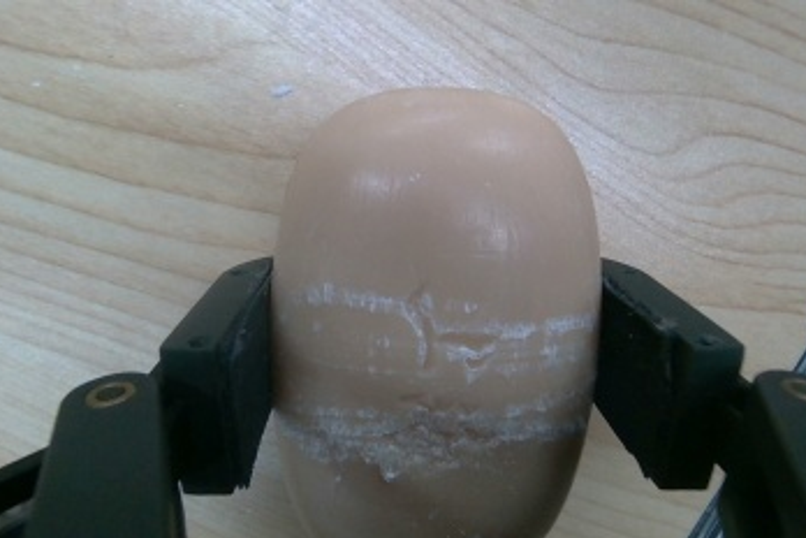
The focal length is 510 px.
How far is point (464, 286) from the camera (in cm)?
7.1
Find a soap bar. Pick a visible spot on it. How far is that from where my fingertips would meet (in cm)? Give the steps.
Where the fingertips would meet: at (439, 307), depth ~ 11.2 cm
Soap bar: at (436, 284), depth ~ 7.1 cm
Forward = object depth - fingertip depth = 7.1 - 11.2 = -4.1 cm
Right of the fingertips ~ -0.4 cm
Down from the fingertips ~ -0.6 cm
Total distance = sqrt(forward**2 + right**2 + down**2) = sqrt((-4.1)**2 + (-0.4)**2 + (-0.6)**2) = 4.2 cm
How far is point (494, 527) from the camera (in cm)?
7.6
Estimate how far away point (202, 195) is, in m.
0.111
